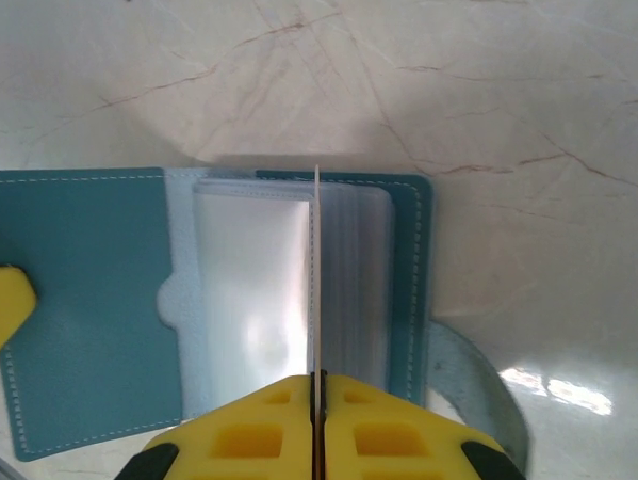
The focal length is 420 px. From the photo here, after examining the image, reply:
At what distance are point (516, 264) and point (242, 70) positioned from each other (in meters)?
0.103

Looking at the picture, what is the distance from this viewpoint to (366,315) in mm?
122

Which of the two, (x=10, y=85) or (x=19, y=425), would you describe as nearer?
(x=19, y=425)

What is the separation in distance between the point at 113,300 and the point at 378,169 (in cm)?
10.5

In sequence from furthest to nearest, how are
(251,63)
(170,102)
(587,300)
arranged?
(170,102), (251,63), (587,300)

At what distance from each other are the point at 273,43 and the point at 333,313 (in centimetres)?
8.6

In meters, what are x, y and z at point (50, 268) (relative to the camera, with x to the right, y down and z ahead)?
(-0.092, 0.010, 0.140)

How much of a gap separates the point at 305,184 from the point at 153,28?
0.306ft

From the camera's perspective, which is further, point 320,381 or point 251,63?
point 251,63

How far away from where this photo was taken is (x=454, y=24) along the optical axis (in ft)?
0.346

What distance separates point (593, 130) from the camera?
9.6cm

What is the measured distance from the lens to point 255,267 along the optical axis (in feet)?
0.419

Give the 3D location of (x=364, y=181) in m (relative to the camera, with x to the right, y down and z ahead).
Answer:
(0.014, -0.017, 0.124)

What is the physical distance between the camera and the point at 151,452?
0.060m

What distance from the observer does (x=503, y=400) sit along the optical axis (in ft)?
0.384

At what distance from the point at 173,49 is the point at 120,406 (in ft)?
0.441

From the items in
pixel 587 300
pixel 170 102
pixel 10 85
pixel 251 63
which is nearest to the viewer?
pixel 587 300

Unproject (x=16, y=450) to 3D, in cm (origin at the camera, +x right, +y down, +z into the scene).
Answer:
(-10.6, 7.4, 14.4)

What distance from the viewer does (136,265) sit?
0.152 m

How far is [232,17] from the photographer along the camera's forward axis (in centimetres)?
13.7

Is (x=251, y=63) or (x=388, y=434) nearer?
(x=388, y=434)

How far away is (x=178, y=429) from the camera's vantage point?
6.7 centimetres

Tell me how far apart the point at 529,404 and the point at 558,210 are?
0.053m
